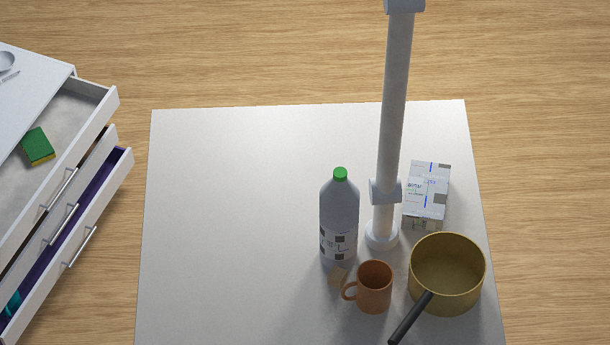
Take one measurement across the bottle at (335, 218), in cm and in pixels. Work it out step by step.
Actual size ≈ 8.4 cm
Edge pixels: (319, 218), (358, 218)
Size in the image = 358 - 319 = 39 px
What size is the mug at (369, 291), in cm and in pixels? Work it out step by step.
Actual size ≈ 11.6 cm
Edge pixels: (359, 307), (387, 263)
Size in the image = √((387 - 359)² + (307 - 263)²) = 52 px
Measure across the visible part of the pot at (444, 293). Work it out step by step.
Actual size ≈ 15.3 cm
Edge pixels: (408, 284), (475, 302)
Size in the image = √((475 - 408)² + (302 - 284)²) = 69 px
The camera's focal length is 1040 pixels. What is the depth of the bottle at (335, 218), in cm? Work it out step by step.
Distance from the camera = focal length · actual size / size in the image = 1040 · 8.4 / 39 = 224.0 cm
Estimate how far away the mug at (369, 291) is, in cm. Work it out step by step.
Distance from the camera = focal length · actual size / size in the image = 1040 · 11.6 / 52 = 232.0 cm
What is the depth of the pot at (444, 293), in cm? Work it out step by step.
Distance from the camera = focal length · actual size / size in the image = 1040 · 15.3 / 69 = 230.6 cm
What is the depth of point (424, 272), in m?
2.388
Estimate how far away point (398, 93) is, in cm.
200.2
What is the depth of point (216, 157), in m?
2.610
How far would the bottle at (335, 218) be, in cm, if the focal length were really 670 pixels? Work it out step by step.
Distance from the camera = focal length · actual size / size in the image = 670 · 8.4 / 39 = 144.3 cm
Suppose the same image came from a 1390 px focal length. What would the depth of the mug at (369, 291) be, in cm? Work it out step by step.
Distance from the camera = focal length · actual size / size in the image = 1390 · 11.6 / 52 = 310.1 cm
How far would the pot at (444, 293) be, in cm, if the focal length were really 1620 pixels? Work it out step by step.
Distance from the camera = focal length · actual size / size in the image = 1620 · 15.3 / 69 = 359.2 cm
